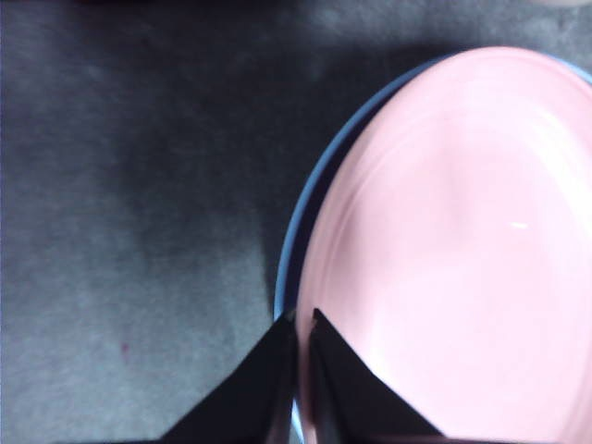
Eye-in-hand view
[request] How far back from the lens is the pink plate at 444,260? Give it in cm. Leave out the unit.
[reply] 15.7
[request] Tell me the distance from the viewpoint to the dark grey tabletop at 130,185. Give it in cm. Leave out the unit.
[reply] 15.3
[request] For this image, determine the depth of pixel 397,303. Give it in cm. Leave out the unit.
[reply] 14.4
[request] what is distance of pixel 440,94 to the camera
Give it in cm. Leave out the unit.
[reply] 14.9
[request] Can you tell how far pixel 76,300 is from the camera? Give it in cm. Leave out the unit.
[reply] 14.9
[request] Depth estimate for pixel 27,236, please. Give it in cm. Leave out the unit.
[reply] 14.4
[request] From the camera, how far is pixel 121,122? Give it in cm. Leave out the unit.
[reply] 15.1
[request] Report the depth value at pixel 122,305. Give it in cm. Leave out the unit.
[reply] 15.4
